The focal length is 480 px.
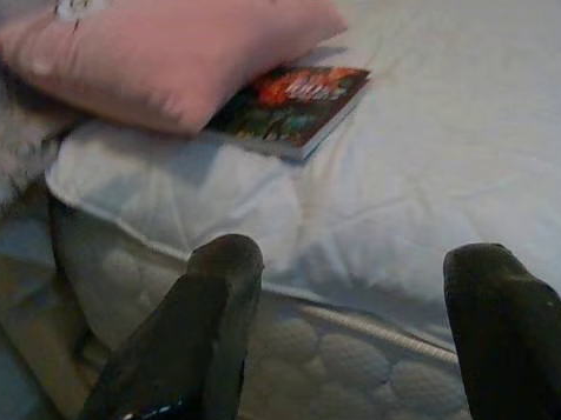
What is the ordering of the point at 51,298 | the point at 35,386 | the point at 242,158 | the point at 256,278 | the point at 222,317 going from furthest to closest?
1. the point at 35,386
2. the point at 51,298
3. the point at 242,158
4. the point at 256,278
5. the point at 222,317

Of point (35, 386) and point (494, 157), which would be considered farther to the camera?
point (35, 386)

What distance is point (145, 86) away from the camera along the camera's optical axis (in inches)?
18.35

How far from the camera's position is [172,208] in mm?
496

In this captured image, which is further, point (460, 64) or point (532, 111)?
point (460, 64)

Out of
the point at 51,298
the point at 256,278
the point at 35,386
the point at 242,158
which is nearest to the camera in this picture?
the point at 256,278

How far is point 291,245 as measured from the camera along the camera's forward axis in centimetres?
44.3

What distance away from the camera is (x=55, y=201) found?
0.544m

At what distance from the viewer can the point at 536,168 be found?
17.47 inches

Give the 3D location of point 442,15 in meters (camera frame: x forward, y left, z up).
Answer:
(0.854, -0.294, 0.353)

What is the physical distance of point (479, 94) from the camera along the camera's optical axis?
1.902 feet

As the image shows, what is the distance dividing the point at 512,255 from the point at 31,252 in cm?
56.5

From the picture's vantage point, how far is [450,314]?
97 mm

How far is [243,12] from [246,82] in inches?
3.10

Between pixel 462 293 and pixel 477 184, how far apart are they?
1.239ft

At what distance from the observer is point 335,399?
1.589 feet

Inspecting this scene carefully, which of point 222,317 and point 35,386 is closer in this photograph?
point 222,317

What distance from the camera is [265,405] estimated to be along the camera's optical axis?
0.555 m

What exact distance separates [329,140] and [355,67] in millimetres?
159

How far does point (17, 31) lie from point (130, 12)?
0.418 feet

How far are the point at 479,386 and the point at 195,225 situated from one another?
420mm

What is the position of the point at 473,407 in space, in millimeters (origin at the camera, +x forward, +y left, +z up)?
(85, -35, -36)

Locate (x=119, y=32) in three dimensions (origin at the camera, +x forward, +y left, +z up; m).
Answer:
(0.485, 0.157, 0.175)
